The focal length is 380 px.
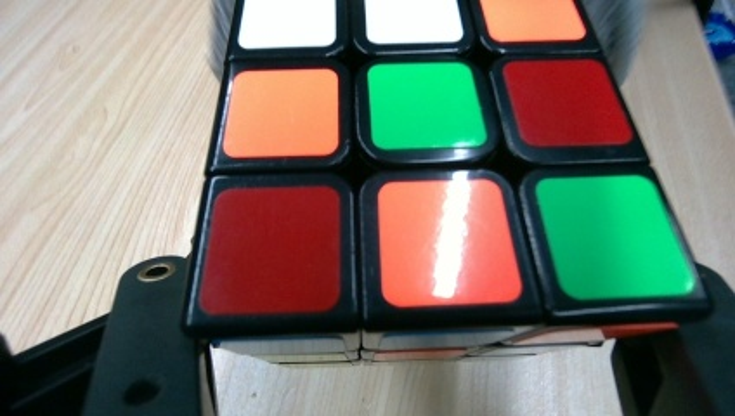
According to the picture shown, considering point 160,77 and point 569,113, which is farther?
point 160,77

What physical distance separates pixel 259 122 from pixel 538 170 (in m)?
0.05

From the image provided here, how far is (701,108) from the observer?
0.19m

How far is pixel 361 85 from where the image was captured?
2.76 inches

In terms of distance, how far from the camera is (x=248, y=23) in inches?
3.01

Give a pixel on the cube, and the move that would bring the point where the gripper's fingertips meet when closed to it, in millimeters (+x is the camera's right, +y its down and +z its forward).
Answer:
(434, 174), offset (1, -8, -49)

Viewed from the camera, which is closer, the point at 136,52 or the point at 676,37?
the point at 676,37

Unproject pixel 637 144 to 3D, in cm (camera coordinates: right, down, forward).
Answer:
(4.6, -1.1, 6.4)

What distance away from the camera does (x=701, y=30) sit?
8.61 inches

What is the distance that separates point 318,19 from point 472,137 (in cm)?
4.0

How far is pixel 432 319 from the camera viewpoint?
5.3 centimetres

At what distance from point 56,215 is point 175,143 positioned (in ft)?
0.24

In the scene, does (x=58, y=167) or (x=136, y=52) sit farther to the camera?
(x=136, y=52)

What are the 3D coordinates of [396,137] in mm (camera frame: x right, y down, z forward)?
(5, -12, 65)

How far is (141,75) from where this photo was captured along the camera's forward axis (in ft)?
0.85

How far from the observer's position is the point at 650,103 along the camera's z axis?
0.20m

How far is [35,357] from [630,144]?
11.1 centimetres

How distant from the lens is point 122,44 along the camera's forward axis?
11.04 inches
